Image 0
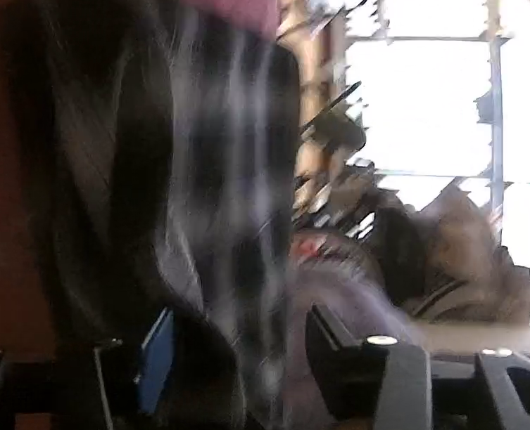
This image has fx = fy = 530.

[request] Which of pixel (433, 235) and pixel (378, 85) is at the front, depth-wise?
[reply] pixel (433, 235)
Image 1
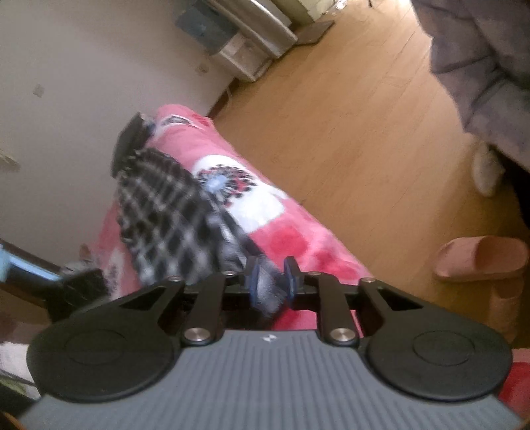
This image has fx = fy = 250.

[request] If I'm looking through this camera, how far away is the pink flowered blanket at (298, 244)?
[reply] approx. 0.26 meters
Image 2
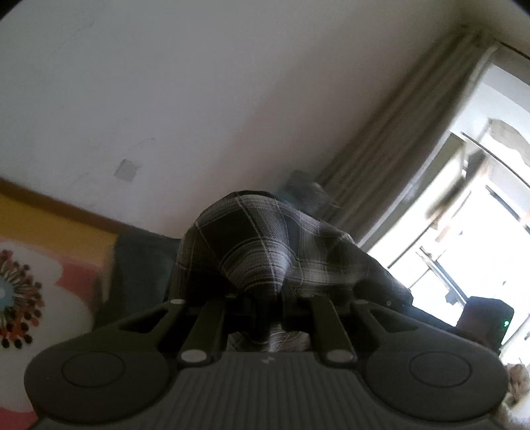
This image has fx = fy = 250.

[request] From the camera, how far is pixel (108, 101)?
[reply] approx. 0.64 meters
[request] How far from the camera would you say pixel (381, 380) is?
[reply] approx. 0.05 meters
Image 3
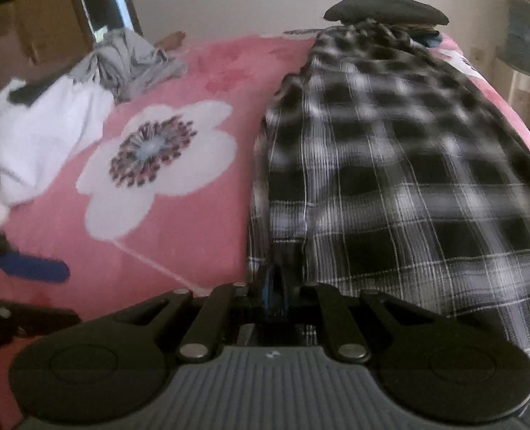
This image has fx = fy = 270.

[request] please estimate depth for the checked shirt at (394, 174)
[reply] approx. 0.17 meters
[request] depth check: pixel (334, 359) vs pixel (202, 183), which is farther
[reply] pixel (202, 183)
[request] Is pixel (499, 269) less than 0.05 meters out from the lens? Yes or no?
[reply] no
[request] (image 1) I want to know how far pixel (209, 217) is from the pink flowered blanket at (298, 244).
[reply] approx. 0.13 meters
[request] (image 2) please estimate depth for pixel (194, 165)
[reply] approx. 1.00 meters
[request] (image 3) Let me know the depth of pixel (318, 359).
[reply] approx. 0.05 meters
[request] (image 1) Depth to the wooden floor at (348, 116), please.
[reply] approx. 0.91 meters
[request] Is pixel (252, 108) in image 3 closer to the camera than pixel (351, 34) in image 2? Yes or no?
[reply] yes
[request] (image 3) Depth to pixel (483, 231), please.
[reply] approx. 0.12 meters
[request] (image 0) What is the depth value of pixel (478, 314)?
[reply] approx. 1.61 meters
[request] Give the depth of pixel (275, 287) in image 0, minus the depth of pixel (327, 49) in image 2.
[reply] -0.51 meters
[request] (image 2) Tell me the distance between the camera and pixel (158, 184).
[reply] approx. 0.98 meters
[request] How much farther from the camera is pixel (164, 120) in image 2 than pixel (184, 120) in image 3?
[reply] 0.47 meters
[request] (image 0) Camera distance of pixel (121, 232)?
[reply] approx. 0.16 meters
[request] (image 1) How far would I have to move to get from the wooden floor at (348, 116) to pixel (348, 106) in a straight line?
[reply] approx. 0.06 meters
